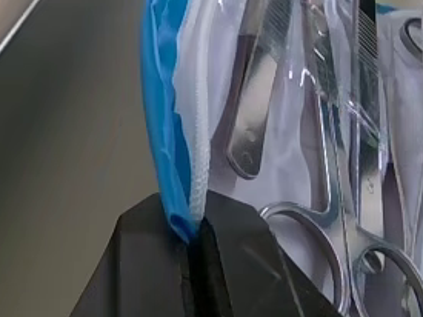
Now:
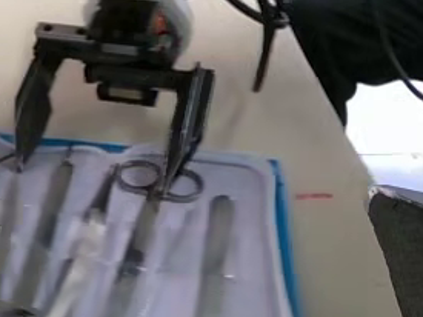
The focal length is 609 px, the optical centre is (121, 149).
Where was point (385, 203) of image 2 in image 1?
on the gripper
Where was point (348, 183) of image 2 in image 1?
out of view
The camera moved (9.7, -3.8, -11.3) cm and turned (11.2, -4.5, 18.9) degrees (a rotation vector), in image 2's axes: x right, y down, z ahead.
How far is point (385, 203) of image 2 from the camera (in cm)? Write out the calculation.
In image 1: it moves with the camera, so can't triangulate
Estimated depth ~ 10.0 cm
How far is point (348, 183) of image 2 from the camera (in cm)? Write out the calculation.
In image 1: out of view, so can't triangulate
Estimated depth ~ 31.2 cm
